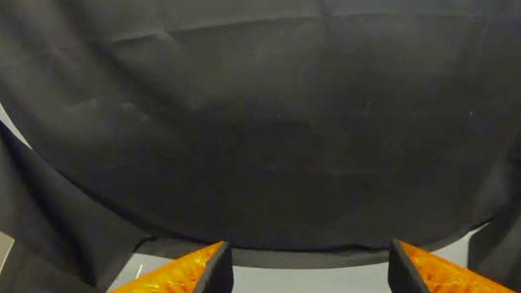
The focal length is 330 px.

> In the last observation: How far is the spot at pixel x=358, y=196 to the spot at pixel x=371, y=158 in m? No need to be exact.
approx 0.15 m
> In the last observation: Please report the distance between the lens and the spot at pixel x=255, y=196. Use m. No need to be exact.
Approximately 0.87 m.
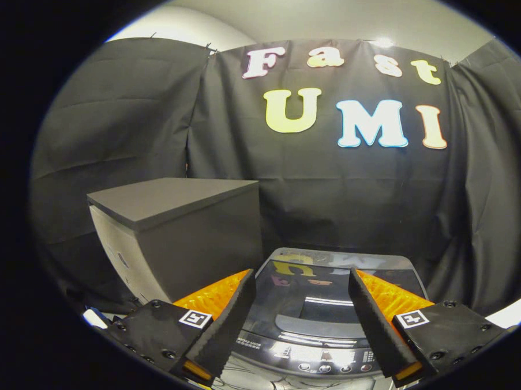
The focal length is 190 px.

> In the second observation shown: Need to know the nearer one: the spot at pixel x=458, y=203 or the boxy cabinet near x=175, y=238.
The boxy cabinet near x=175, y=238 is closer to the camera.
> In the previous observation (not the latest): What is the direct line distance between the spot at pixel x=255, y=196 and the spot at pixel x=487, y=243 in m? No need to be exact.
Approximately 0.79 m.
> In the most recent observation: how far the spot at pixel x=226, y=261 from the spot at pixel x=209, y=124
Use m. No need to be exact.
Approximately 0.95 m.
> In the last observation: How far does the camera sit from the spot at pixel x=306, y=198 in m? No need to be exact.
Around 0.93 m.
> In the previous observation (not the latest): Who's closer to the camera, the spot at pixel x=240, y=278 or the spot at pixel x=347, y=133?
The spot at pixel x=347, y=133 is in front.
